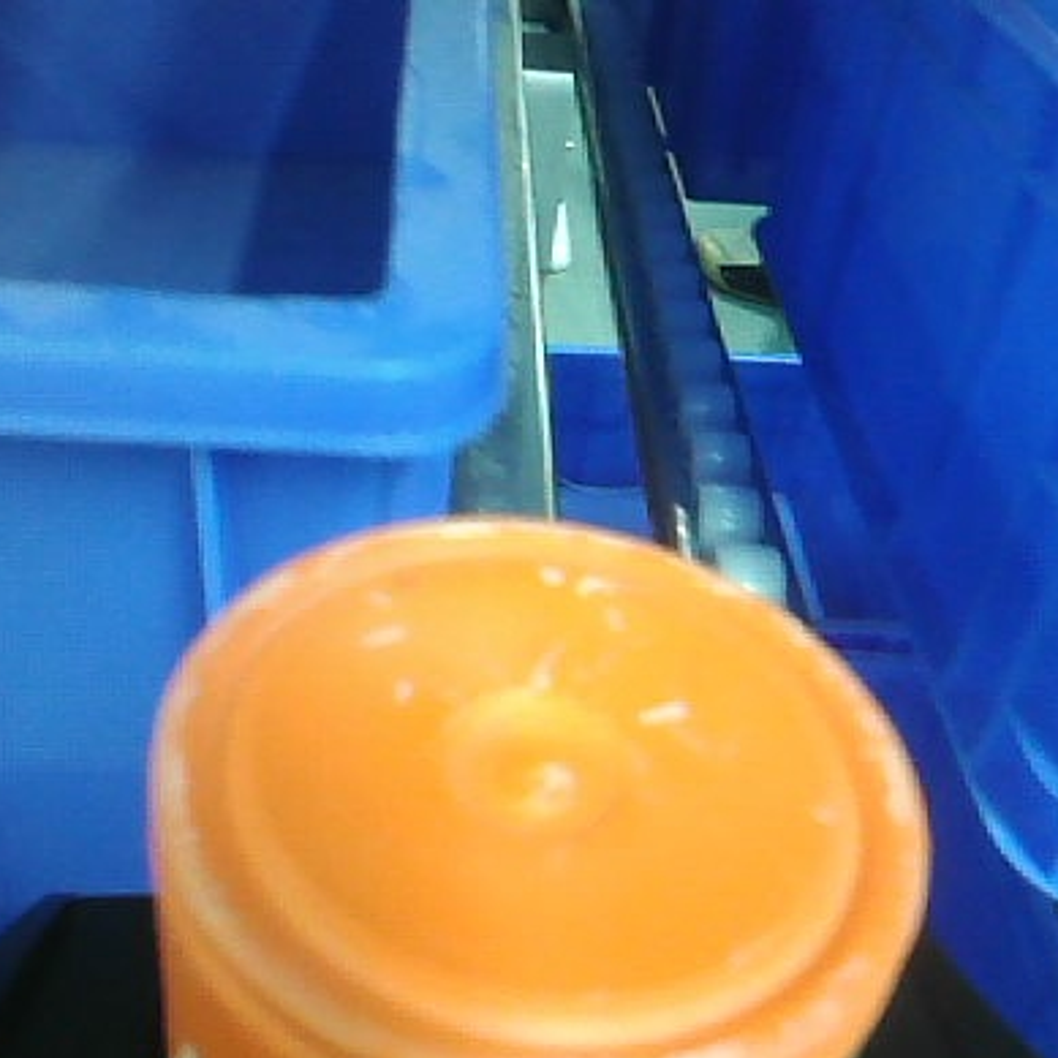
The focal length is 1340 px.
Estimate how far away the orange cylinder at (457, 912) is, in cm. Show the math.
Real size ≈ 4.3 cm
Edges: (159, 912), (926, 912)
Size in pixels = 926 − 159 = 767 px
Depth = focal length × real size ÷ size in pixels = 1340 × 4.3 ÷ 767 = 7.5 cm
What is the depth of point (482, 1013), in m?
0.07
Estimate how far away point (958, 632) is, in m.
0.37
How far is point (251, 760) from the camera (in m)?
0.08
